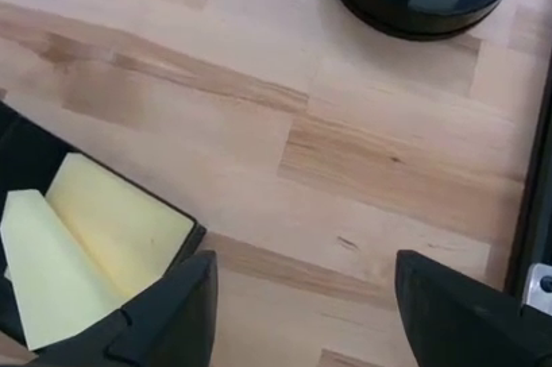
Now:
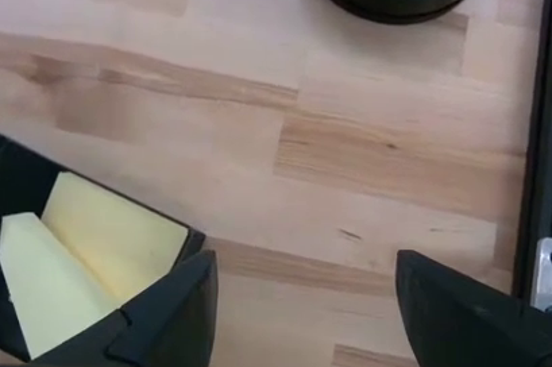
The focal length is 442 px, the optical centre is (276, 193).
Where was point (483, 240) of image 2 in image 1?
[476, 261]
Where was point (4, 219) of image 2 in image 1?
[9, 194]
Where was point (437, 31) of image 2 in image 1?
[450, 52]
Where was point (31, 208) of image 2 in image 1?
[37, 186]
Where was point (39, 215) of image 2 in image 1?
[44, 193]
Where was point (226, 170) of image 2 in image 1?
[231, 167]
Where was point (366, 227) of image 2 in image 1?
[363, 236]
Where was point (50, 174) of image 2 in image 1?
[59, 154]
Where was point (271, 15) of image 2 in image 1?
[290, 18]
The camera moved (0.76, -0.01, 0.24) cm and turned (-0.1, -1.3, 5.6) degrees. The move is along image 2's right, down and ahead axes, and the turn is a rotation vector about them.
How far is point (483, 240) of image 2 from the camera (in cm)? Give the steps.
Match in image 1: (476, 261)
Lens distortion: small
Without the rotation = (476, 261) rotated by (0.1, 1.3, -5.6) degrees = (494, 240)
Disparity in x = 494 − 483 = 11 px
Pixels from centre = 494 − 276 = 218 px
Depth = (focal length × move right − pixels from centre × move ahead) / disparity = (442 × 0.76 − 218 × 0.24) / 11 = (335.92 − 52.32) / 11 = 283.6 / 11 = 25.8 cm
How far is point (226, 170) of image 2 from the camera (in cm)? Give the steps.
Match in image 1: (231, 167)
Lens distortion: small
Without the rotation = (231, 167) rotated by (0.1, 1.3, -5.6) degrees = (239, 170)
Disparity in x = 239 − 226 = 13 px
Pixels from centre = 239 − 276 = -37 px
Depth = (focal length × move right − pixels from centre × move ahead) / disparity = (442 × 0.76 − (-37) × 0.24) / 13 = (335.92 − (-8.88)) / 13 = 344.8 / 13 = 26.5 cm
